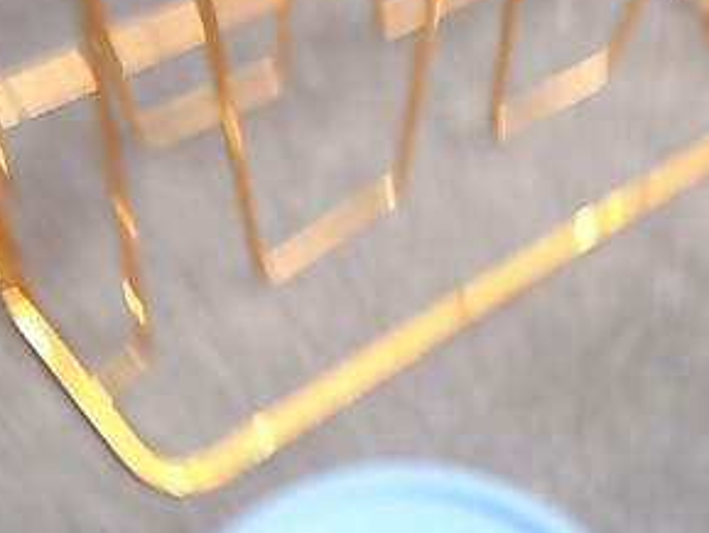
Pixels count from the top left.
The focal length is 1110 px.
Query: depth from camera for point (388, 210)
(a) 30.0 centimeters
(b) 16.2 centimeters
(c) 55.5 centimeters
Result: a
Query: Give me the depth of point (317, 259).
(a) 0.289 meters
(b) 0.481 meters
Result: a
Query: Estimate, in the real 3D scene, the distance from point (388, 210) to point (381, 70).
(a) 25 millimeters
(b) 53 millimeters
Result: b
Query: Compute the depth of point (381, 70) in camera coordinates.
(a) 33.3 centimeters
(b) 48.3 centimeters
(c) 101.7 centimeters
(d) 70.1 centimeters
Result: a
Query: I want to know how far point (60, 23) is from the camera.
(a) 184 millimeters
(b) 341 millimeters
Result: b
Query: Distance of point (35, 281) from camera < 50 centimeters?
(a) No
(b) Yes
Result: b
